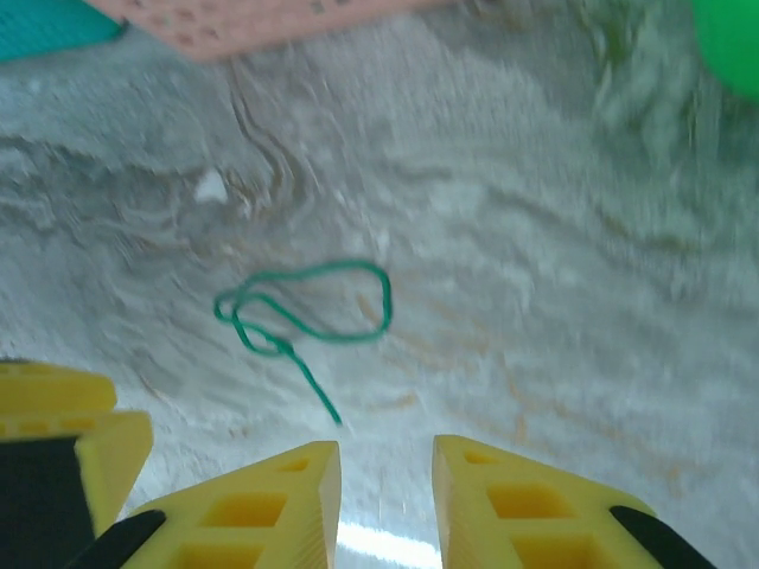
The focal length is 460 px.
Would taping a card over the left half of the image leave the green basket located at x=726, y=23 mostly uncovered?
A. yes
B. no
A
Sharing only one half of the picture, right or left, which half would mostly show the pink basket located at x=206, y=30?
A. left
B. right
A
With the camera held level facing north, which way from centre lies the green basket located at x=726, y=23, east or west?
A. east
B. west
A
